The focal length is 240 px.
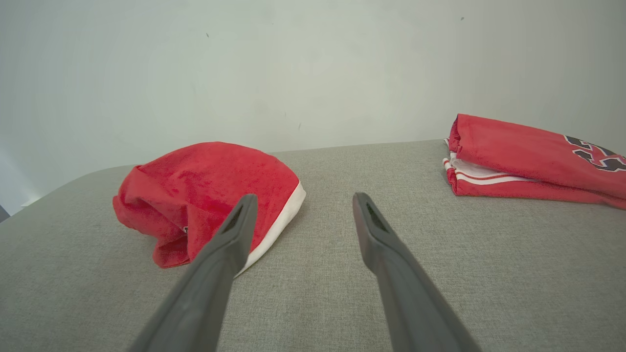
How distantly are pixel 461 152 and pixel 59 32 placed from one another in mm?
971

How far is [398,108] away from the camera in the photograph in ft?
1.943

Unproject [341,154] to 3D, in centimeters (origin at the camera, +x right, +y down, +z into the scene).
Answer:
(5.1, -3.4, 42.3)

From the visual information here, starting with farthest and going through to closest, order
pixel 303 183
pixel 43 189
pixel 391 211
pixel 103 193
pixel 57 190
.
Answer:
1. pixel 43 189
2. pixel 57 190
3. pixel 103 193
4. pixel 303 183
5. pixel 391 211

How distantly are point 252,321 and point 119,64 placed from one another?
0.755 meters

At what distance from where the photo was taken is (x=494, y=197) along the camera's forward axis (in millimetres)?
269

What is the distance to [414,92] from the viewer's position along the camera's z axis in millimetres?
569

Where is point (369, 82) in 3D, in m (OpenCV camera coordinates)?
(0.138, -0.218, 0.572)

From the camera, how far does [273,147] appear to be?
2.234 feet

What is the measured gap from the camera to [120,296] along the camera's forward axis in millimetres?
224

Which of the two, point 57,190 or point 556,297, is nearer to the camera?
point 556,297

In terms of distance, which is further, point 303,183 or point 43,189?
point 43,189

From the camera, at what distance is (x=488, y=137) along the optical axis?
32.4 cm

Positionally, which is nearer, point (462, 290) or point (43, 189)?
point (462, 290)

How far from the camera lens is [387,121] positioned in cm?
61.1

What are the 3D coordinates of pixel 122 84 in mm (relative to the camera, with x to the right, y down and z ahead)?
(-524, -247, 649)

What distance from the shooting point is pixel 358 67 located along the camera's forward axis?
0.559 metres

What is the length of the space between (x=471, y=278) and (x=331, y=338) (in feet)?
0.402

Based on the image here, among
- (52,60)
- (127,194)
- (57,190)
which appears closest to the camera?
(127,194)

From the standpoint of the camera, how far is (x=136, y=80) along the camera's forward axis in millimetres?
639

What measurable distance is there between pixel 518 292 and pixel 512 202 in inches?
4.69

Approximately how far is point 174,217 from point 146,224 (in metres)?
0.037

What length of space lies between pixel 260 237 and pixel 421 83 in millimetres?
523
